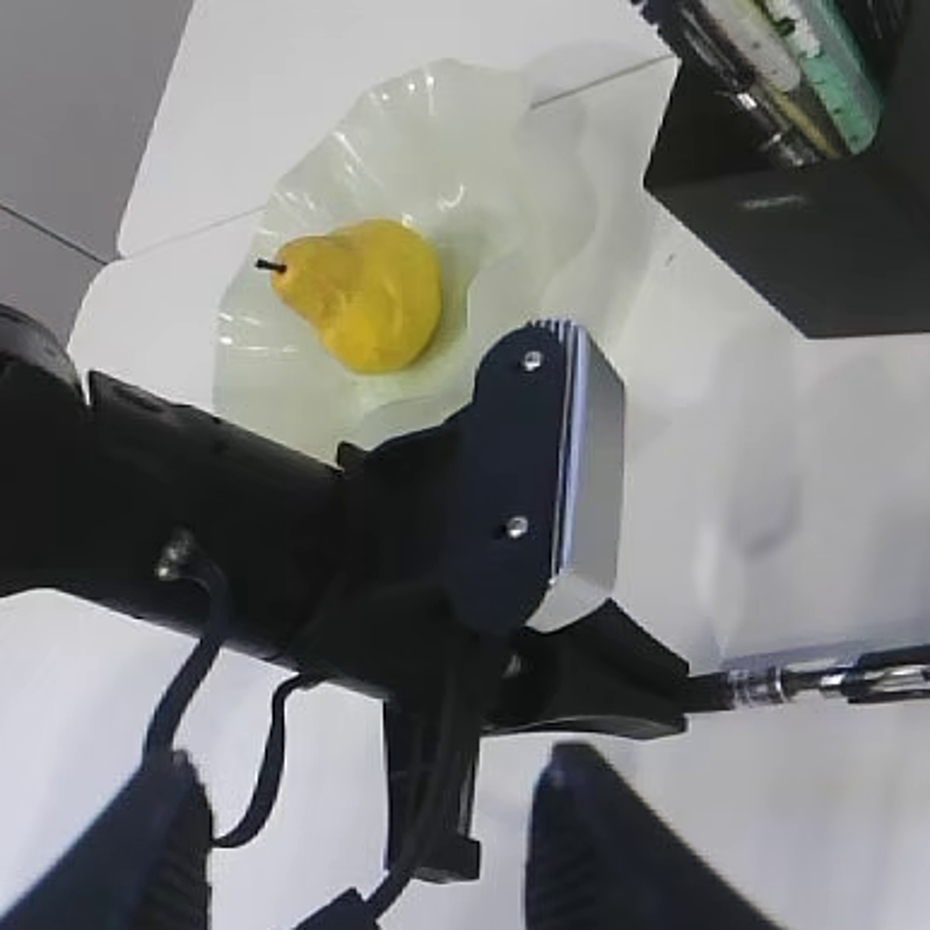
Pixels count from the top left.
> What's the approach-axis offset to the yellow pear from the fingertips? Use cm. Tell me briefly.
44.6 cm forward.
